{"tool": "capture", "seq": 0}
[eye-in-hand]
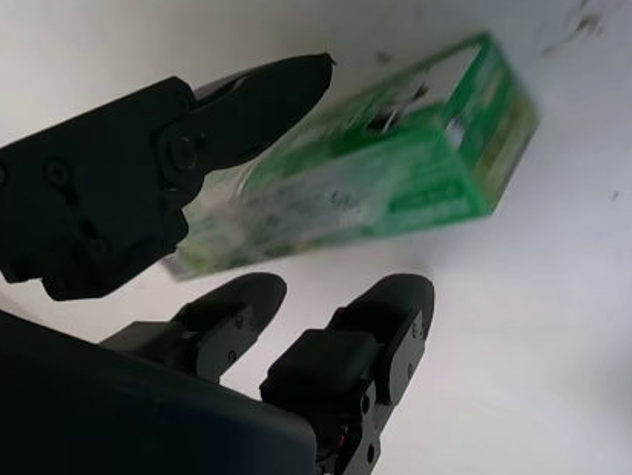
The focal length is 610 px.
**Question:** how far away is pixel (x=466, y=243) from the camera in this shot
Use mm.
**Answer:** 188mm

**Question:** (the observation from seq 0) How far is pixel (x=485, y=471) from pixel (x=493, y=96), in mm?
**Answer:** 242mm

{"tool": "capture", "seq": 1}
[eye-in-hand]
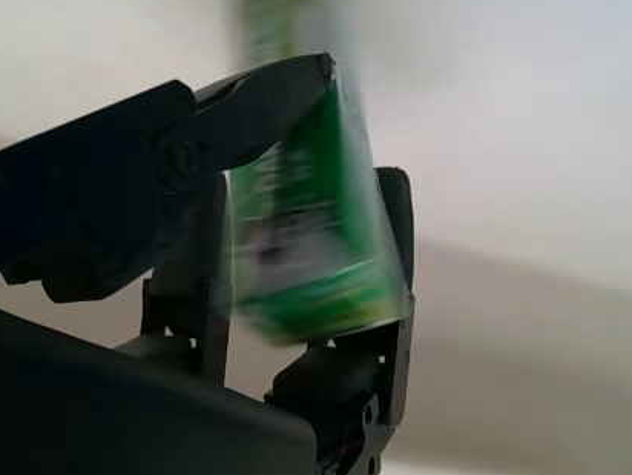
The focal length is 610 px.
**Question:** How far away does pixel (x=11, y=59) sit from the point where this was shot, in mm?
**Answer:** 277mm

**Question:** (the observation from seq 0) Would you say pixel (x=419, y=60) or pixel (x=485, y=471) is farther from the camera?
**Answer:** pixel (x=485, y=471)

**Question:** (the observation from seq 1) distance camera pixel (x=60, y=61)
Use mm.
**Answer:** 276mm

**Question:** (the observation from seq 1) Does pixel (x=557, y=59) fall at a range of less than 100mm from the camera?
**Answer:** no

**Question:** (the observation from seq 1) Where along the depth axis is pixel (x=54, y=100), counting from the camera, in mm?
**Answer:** 293mm

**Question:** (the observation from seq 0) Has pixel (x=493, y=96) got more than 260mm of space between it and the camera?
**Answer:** no

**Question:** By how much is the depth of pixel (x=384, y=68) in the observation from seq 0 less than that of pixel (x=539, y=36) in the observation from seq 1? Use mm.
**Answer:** 72mm

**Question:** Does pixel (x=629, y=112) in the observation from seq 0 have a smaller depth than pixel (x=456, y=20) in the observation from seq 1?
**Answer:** yes

